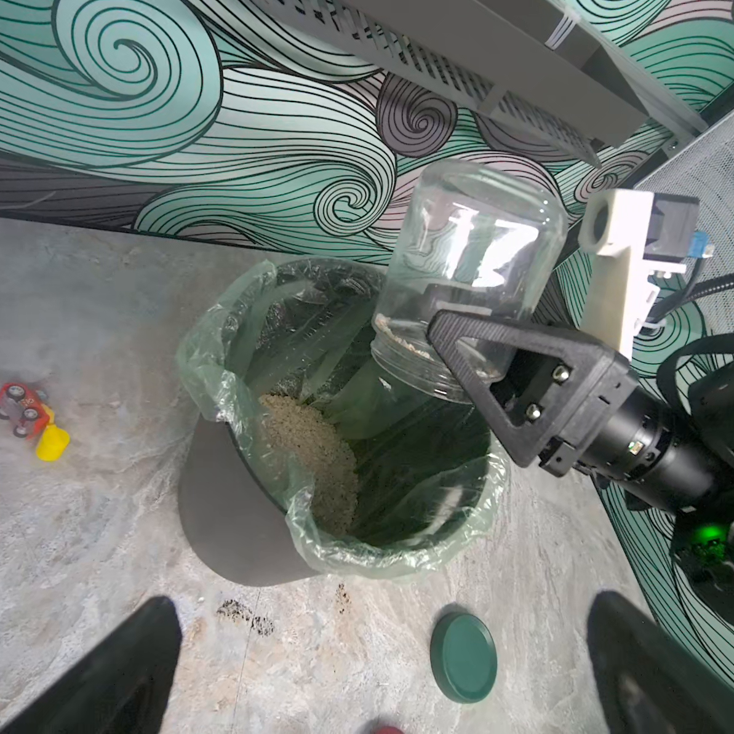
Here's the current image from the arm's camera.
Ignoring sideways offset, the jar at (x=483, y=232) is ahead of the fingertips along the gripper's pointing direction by 143 mm.
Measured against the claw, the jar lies right.
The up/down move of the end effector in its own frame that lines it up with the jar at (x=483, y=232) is 54 mm up.
